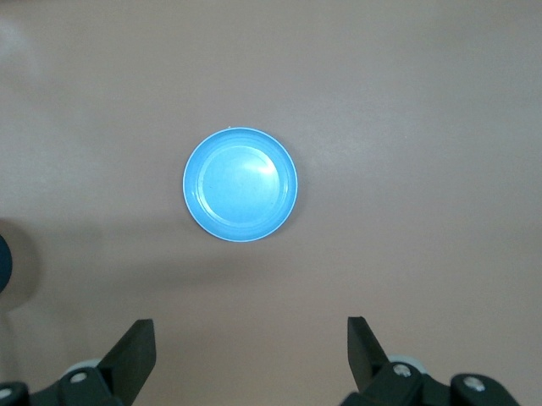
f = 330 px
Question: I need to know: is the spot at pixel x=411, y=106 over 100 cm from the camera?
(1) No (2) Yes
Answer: 1

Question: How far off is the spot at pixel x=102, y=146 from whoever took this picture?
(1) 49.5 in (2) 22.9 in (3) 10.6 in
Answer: 2

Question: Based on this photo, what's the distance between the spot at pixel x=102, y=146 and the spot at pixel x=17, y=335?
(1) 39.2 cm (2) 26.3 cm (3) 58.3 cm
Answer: 1

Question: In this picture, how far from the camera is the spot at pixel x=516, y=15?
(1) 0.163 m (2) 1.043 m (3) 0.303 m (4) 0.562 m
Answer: 4

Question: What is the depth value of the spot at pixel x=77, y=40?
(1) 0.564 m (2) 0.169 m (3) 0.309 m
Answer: 1

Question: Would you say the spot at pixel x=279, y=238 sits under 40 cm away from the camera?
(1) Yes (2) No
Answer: 2

